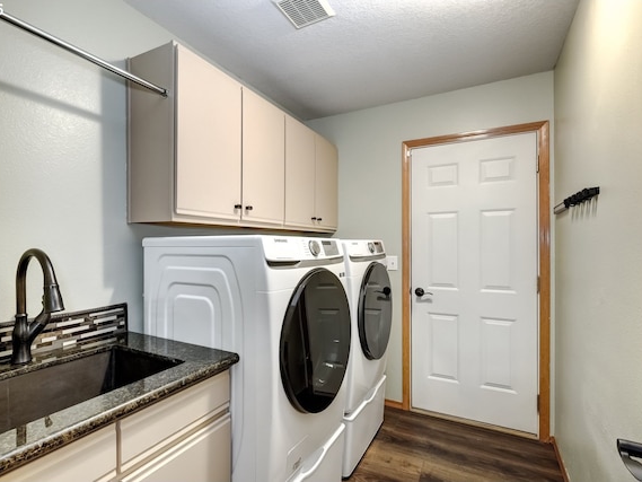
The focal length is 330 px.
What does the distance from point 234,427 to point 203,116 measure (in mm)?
1346

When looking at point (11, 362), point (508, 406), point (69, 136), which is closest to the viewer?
point (11, 362)

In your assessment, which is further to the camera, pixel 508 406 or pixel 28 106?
pixel 508 406

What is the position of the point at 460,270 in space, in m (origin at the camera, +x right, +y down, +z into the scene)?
(1.04, 0.22, 2.49)

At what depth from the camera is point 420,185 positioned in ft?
8.63

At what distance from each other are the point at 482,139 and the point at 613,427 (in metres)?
1.89

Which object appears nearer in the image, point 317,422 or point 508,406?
point 317,422

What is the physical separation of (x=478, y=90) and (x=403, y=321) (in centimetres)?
182

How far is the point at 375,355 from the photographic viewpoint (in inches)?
79.9

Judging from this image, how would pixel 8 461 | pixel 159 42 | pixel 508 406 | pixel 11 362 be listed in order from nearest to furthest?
pixel 8 461, pixel 11 362, pixel 159 42, pixel 508 406

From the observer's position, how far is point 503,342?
2.38m

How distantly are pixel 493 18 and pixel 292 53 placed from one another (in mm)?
1087

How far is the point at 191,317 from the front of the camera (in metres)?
1.38

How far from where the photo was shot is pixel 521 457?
6.79 feet

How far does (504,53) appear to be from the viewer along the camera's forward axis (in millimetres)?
2034

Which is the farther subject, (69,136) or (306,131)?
(306,131)

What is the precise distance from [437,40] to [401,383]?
240 centimetres

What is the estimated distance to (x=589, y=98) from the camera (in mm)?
1466

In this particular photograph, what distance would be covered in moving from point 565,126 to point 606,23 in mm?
775

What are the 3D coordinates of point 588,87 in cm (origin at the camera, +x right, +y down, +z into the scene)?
(117, -67, 148)

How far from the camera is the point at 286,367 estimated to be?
122 cm

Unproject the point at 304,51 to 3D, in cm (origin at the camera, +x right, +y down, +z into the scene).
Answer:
(-10, -113, 198)

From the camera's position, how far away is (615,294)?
1136 mm
